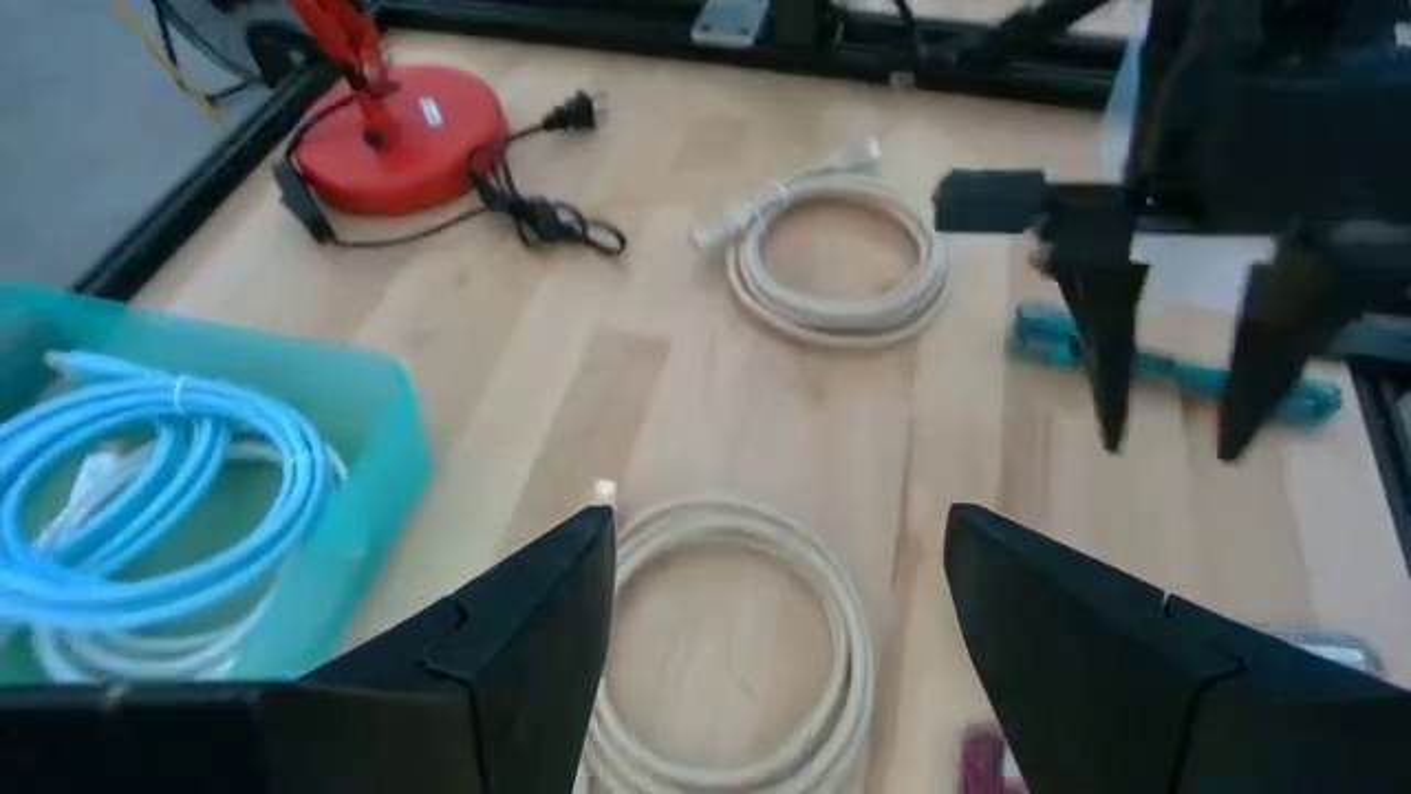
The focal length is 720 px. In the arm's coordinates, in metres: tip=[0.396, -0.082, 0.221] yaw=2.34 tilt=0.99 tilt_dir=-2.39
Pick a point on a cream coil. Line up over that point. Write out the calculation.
Cream coil: at (739, 640)
Going straight down, the gripper lands at: (727, 782)
Gap right in the image ≈ 0.006 m
Gap up in the image ≈ 0.058 m
Image right, in the arm's axes = (cos(yaw), sin(yaw)) = (cos(2.34), sin(2.34)) = (-0.696, 0.718)
Image up, in the arm's axes = (-sin(yaw), cos(yaw)) = (-0.718, -0.696)
Move = gap right × image right + gap up × image up = 0.006 × (-0.696, 0.718) + 0.058 × (-0.718, -0.696) = (-0.046, -0.036) m
New position = tip + move = (0.396, -0.082) + (-0.046, -0.036) = (0.350, -0.118) m
Length of the move = √((-0.046)² + (-0.036)²) = 0.058 m
Lined up before the move (within 0.02 m)? 0.058 ≥ 0.02, so no
